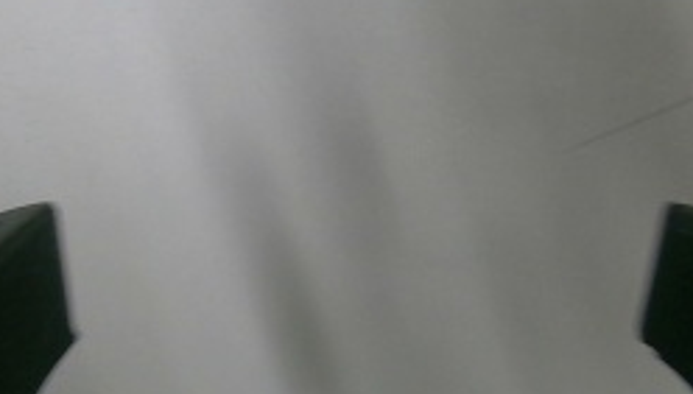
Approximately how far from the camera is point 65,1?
15.4 centimetres

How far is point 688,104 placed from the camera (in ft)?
0.532

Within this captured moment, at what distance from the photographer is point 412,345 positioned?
0.162 meters

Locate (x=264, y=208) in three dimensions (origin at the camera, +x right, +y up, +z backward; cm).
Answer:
(-2.2, -0.3, -15.9)

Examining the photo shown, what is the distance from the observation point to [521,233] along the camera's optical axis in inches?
6.38

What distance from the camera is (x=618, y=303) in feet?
0.538

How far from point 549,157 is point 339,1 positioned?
0.068 meters

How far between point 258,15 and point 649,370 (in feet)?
0.456

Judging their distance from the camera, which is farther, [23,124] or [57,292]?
[23,124]

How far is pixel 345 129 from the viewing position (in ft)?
0.522

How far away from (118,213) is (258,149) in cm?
4.1

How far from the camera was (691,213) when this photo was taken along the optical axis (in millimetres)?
89

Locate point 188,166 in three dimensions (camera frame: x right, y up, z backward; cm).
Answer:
(-4.2, 0.8, -15.8)

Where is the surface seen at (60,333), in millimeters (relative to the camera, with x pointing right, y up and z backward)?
(-44, -21, -89)

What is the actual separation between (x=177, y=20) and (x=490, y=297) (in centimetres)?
10.9

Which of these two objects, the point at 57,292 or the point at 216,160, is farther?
the point at 216,160

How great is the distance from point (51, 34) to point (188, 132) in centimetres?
4.4

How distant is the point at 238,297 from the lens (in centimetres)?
16.0

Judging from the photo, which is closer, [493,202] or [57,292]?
[57,292]

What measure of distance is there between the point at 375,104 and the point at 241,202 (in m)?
0.043

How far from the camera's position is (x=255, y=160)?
15.8cm
